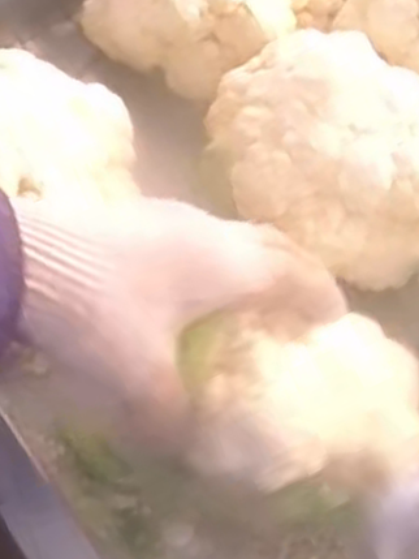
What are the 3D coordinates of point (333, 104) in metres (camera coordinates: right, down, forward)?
(0.069, -0.097, 0.540)

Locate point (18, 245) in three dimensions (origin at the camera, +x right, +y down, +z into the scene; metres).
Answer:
(-0.076, -0.014, 0.398)

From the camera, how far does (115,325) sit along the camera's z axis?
40.8 centimetres

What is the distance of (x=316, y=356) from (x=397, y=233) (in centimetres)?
11.7

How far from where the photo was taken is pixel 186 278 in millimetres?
426

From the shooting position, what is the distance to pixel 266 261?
0.449m

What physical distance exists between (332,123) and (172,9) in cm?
14.6

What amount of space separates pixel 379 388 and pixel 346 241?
0.333 ft

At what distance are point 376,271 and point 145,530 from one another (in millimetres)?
197

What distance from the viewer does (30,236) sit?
0.402 meters

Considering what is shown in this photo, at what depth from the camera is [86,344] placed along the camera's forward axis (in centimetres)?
41.1

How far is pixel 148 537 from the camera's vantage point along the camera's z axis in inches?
21.92

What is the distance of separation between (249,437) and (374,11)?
317mm

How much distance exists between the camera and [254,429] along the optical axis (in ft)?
1.416

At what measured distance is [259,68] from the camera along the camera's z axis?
574 mm

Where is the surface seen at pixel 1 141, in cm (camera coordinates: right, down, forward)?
(-11.1, -7.4, 53.2)

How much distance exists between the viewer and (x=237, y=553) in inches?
22.10

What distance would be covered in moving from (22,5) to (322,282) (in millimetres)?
343
